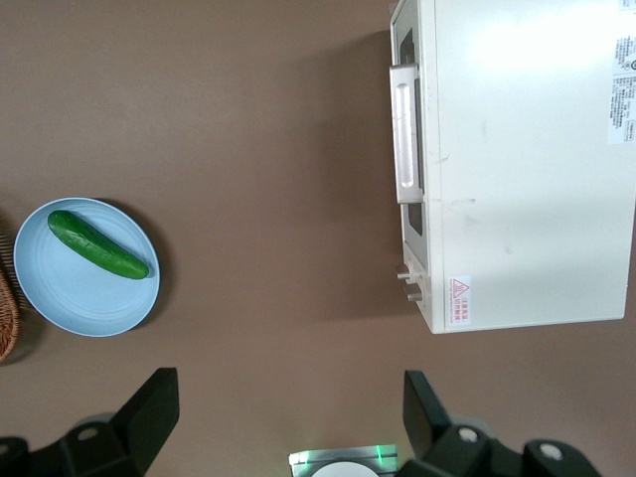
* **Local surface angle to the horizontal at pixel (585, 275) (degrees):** 1
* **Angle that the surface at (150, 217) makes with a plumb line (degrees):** 90
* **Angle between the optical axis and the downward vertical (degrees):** 14
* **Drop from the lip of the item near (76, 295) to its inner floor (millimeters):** 17
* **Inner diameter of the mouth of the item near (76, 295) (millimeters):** 202
